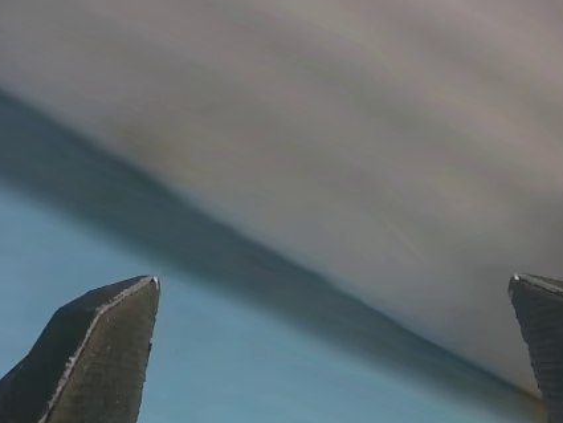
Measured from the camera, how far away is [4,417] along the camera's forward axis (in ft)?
0.198

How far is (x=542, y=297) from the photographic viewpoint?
9.4cm

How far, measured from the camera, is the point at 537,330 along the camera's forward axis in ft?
0.313

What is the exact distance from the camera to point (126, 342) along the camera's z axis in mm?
86
